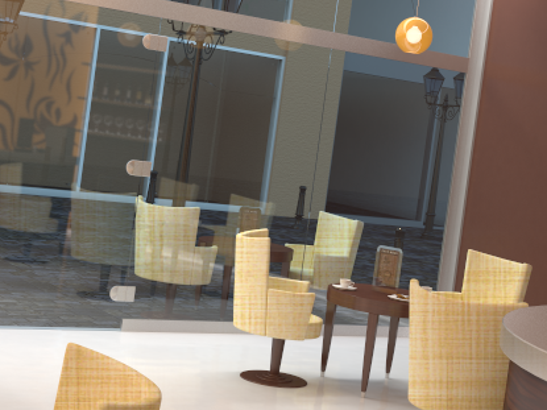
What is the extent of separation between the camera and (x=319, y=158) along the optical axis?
33.2ft

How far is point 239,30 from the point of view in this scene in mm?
9531

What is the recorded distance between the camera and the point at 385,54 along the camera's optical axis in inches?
407

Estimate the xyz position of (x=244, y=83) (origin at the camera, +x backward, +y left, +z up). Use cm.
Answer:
(-963, 24, 100)

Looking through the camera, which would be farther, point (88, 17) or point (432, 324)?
point (88, 17)

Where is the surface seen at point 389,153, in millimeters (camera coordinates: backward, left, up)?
(-10500, -1044, 464)

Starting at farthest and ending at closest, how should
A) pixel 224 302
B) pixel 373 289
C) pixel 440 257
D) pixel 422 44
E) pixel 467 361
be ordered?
pixel 440 257, pixel 224 302, pixel 422 44, pixel 373 289, pixel 467 361

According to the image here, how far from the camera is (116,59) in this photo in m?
9.01

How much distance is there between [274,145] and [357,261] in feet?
4.55

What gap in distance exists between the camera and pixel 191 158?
31.1 feet

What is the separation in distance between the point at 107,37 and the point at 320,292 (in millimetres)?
2976

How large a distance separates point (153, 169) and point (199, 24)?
122 cm

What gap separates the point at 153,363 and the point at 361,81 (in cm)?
335

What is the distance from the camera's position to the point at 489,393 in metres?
6.20

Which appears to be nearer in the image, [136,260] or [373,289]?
[373,289]

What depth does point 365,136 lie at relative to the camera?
10341mm

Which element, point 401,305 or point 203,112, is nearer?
point 401,305

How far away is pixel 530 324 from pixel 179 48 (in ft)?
17.0

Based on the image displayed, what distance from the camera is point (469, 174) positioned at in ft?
35.8

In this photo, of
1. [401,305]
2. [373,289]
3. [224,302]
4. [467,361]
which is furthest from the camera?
[224,302]

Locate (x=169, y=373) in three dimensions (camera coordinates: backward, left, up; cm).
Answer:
(-804, 71, -115)

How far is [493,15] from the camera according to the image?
10783mm

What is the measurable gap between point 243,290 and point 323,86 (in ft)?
8.66
